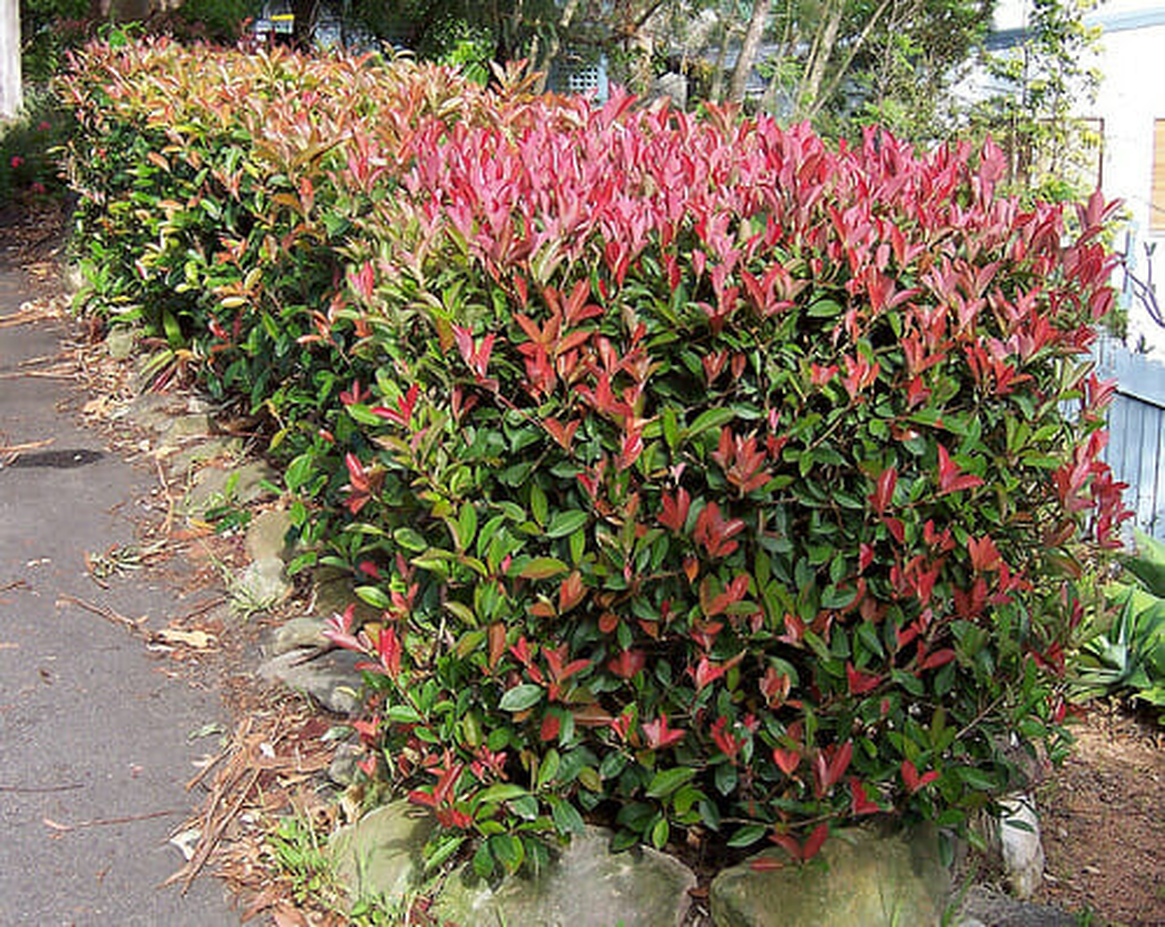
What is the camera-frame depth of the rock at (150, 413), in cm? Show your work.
Opposite edges: (128, 414), (171, 415)
Real size across the view ~ 21.3 cm
Size in the image = sqrt((171 - 128)**2 + (415 - 414)**2) = 43 px
Focal length ~ 1210 px
Depth = focal length * real size / size in the image = 1210 * 21.3 / 43 = 599.4 cm
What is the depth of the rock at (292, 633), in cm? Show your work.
Opposite edges: (267, 639), (329, 627)
Real size across the view ~ 20.3 cm
Size in the image = sqrt((329 - 267)**2 + (639 - 627)**2) = 63 px
Depth = focal length * real size / size in the image = 1210 * 20.3 / 63 = 389.9 cm
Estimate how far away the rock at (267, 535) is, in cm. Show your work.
Opposite edges: (267, 510), (267, 559)
Real size across the view ~ 17.9 cm
Size in the image = 559 - 510 = 49 px
Depth = focal length * real size / size in the image = 1210 * 17.9 / 49 = 442.0 cm
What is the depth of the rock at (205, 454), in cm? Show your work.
Opposite edges: (170, 462), (240, 443)
Real size across the view ~ 32.3 cm
Size in the image = sqrt((240 - 170)**2 + (462 - 443)**2) = 73 px
Depth = focal length * real size / size in the image = 1210 * 32.3 / 73 = 535.4 cm
